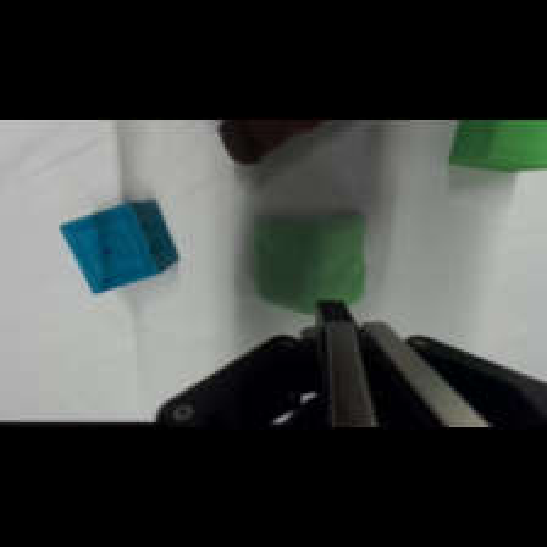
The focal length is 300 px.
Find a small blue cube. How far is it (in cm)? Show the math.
Location: (128, 242)
Endpoints: (109, 210), (133, 282)
Size in pixels = sqrt((133 - 109)^2 + (282 - 210)^2) = 76 px
Actual size ≈ 5.6 cm
Depth = focal length * actual size / size in pixels = 300 * 5.6 / 76 = 22.1 cm
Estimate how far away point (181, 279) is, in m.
0.280
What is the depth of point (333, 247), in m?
0.238
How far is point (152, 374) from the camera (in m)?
0.307
